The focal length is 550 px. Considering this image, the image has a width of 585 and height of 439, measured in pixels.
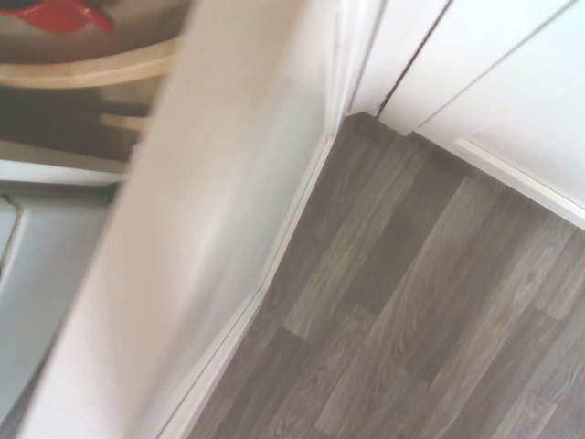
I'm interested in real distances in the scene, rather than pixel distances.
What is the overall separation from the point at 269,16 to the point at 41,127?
772 mm

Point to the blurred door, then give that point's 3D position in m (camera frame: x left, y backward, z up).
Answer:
(201, 239), at (0.018, -0.106, -0.005)

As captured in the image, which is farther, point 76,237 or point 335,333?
point 335,333

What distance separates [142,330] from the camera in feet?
0.356

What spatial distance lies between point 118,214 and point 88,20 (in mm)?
406

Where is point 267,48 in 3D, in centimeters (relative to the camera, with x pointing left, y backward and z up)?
(0.5, -10.3, 3.1)

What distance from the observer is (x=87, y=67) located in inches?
17.67

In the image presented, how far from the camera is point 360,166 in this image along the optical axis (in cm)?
88.4

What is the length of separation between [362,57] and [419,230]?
1.472 feet

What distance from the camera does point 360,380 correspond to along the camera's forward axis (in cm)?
90.2

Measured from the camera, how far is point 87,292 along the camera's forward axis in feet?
0.358

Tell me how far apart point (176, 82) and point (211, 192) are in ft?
0.071

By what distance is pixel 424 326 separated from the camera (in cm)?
89.2

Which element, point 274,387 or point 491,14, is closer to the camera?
point 491,14

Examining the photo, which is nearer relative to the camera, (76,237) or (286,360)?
(76,237)

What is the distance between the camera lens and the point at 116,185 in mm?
896

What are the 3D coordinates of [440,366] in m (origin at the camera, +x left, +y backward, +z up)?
(-0.234, -0.894, -0.243)

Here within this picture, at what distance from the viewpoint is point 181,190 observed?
10.6cm
